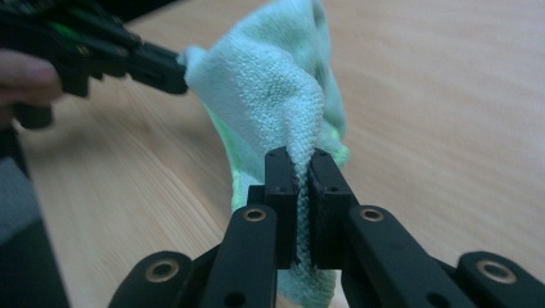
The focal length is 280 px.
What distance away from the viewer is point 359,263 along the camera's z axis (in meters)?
0.068

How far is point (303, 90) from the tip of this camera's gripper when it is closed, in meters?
0.033

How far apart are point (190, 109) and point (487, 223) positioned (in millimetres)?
247

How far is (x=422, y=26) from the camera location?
0.309 meters

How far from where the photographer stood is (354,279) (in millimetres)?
70

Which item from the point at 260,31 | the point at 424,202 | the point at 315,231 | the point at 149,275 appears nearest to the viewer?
the point at 149,275

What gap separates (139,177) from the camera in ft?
0.727

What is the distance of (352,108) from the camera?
9.19 inches

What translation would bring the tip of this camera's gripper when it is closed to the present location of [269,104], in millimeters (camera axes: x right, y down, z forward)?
(-10, -27, 5)

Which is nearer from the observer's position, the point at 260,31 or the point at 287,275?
the point at 287,275

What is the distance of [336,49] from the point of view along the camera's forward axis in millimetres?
307

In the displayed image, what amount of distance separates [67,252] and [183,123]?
13.2 centimetres

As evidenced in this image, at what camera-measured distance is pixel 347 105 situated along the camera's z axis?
0.236 metres

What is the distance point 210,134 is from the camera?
0.797 ft

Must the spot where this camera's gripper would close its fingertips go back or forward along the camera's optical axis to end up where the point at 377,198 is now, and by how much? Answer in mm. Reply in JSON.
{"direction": "forward", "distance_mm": 59}

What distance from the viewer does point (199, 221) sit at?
0.183m

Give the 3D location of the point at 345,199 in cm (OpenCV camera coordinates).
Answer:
(2.0, 1.2, 7.5)

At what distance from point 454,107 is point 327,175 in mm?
183

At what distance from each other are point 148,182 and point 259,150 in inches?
5.11

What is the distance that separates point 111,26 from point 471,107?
0.898ft

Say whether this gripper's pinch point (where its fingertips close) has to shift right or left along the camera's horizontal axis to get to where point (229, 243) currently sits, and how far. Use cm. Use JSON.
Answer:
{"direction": "left", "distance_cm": 1.8}

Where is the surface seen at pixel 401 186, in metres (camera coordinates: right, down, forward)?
(0.081, 0.021, 0.174)

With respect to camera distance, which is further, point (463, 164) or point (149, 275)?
point (463, 164)

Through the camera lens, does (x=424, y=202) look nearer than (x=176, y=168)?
Yes

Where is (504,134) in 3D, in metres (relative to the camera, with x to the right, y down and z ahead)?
(0.157, -0.013, 0.188)

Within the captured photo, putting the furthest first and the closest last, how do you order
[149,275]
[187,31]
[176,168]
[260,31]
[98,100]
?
[187,31]
[98,100]
[176,168]
[260,31]
[149,275]

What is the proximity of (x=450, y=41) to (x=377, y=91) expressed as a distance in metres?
0.110
